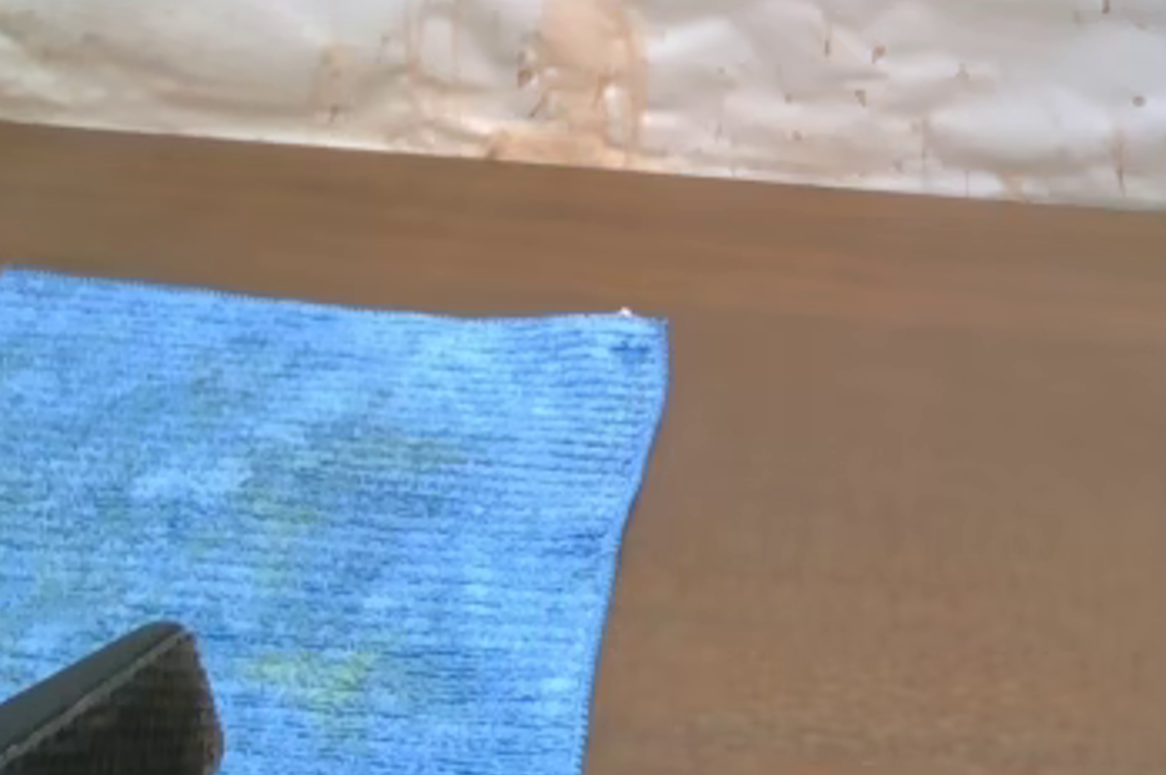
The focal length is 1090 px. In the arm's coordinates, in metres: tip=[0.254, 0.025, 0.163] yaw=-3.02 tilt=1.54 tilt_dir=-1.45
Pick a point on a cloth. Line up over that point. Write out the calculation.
Cloth: at (315, 479)
Spot straight below the gripper: below the image
Error right in the image: about -0.138 m
Error up in the image: about 0.220 m
Image right, in the arm's axes = (cos(yaw), sin(yaw)) = (cos(-3.02), sin(-3.02)) = (-0.993, -0.121)
Image up, in the arm's axes = (-sin(yaw), cos(yaw)) = (0.121, -0.993)
Move = error right * image right + error up * image up = -0.138 * (-0.993, -0.121) + 0.220 * (0.121, -0.993) = (0.164, -0.202) m
Goal = tip + move = (0.254, 0.025) + (0.164, -0.202) = (0.418, -0.177) m
Distance to move = sqrt(0.164^2 + (-0.202)^2) = 0.260 m
Lined up before the move (within 0.02 m)? 0.260 >= 0.02, so no
